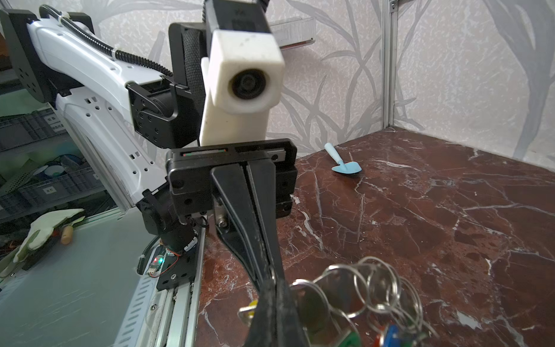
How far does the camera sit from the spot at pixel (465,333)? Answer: Close to 230 mm.
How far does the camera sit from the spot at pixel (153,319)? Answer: Close to 322 mm.
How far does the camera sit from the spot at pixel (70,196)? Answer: Close to 1635 mm.
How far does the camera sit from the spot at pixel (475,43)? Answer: Close to 499 mm.
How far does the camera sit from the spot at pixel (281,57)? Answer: Close to 97 mm.
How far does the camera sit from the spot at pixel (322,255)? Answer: Close to 356 mm.
